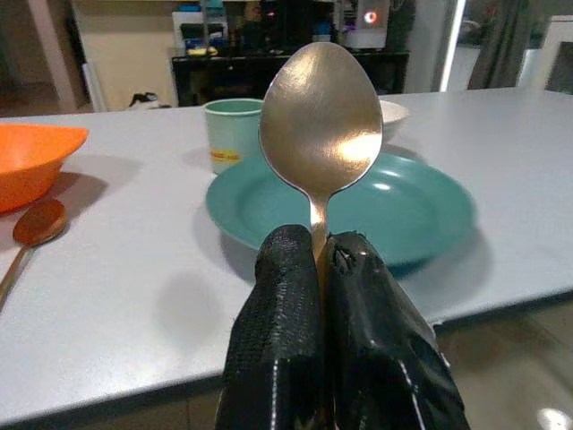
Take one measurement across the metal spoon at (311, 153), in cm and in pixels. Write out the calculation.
Physical size ≈ 3.8 cm
Edge pixels: (259, 130), (363, 177)
Size in pixels = √((363 − 259)² + (177 − 130)²) = 114 px
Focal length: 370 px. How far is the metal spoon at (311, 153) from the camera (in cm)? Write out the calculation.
Distance = focal length × physical size / size in pixels = 370 × 3.8 / 114 = 12.3 cm
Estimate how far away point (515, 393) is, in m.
0.902
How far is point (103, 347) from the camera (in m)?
0.218
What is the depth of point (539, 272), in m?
0.280
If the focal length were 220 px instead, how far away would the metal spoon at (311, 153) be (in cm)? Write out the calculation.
Distance = focal length × physical size / size in pixels = 220 × 3.8 / 114 = 7.3 cm
